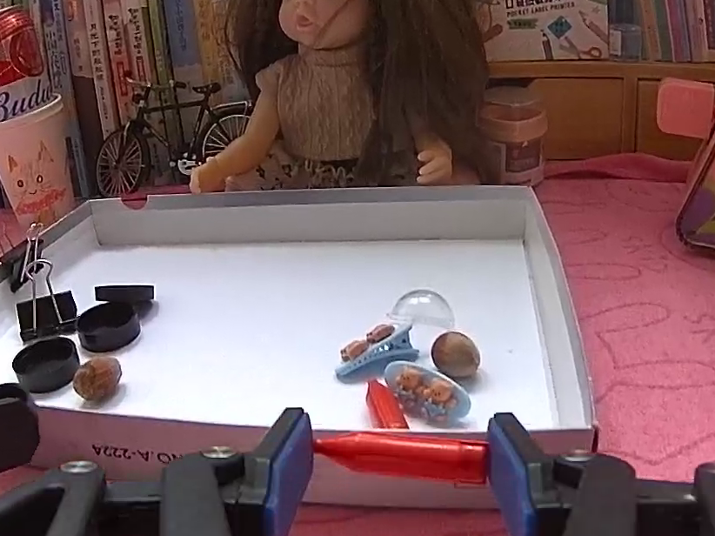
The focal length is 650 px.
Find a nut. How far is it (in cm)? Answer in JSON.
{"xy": [456, 357], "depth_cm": 26.6}
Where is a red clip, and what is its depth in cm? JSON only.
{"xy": [402, 457], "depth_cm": 12.0}
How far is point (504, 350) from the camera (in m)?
0.290
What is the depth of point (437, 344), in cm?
27.2
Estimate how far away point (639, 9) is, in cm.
49.6
